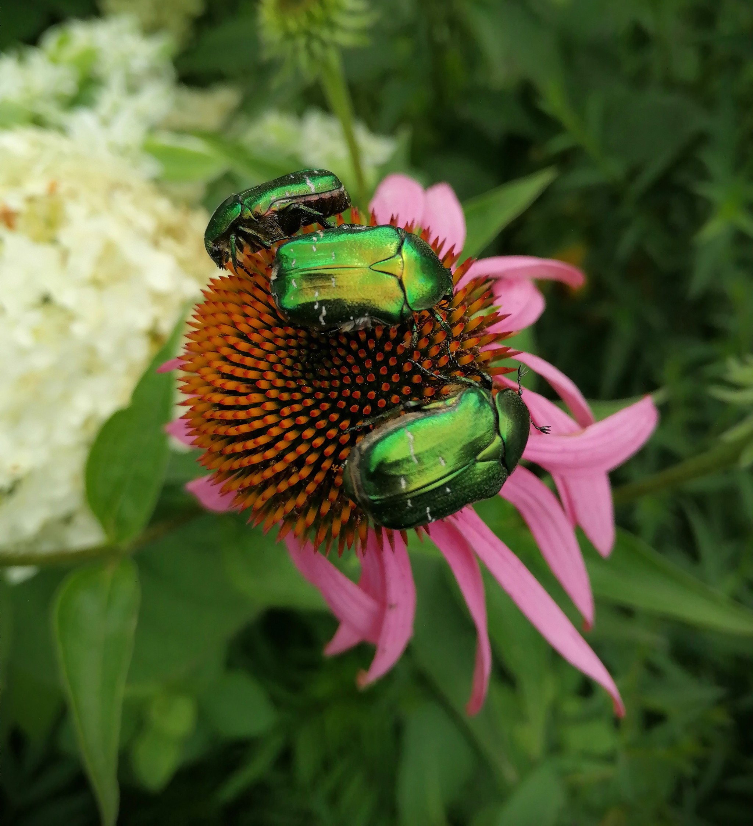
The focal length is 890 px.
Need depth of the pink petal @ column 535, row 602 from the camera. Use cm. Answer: 9.0
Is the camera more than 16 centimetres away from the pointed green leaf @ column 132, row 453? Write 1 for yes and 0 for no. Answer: 0
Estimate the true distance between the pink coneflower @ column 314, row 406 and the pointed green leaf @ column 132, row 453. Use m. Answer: 0.025
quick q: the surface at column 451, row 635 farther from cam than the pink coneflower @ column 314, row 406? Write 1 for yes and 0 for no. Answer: 1
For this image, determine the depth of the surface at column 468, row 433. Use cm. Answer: 7.8
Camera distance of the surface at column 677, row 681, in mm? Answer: 138
